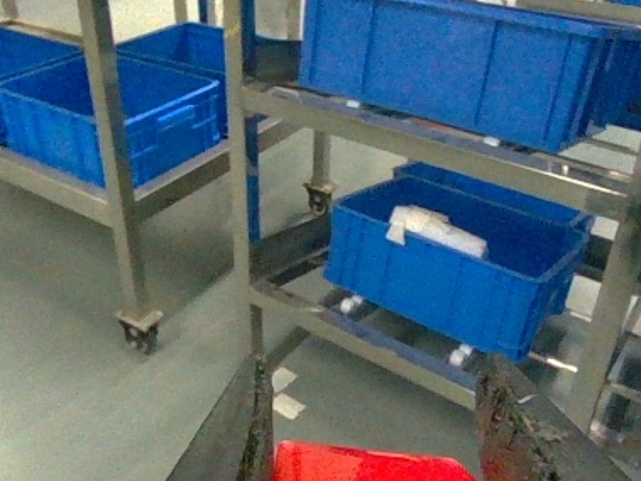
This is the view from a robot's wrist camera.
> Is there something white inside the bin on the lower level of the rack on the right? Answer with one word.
Yes
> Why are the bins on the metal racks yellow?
The bins on the racks are blue, not yellow.
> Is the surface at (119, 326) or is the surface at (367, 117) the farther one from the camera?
The surface at (119, 326).
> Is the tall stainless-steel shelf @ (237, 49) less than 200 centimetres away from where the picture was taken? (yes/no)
Yes.
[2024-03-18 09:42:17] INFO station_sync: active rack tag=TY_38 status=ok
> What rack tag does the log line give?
TY_38
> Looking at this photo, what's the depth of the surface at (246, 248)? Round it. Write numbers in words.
One hundred thirty centimetres.
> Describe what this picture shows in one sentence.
Metal racks on casters hold blue plastic bins in an indoor space, with dark gripper fingers and a bright red object at the bottom edge of the view.
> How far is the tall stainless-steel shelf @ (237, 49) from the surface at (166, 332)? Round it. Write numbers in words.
Seventy-nine centimetres.
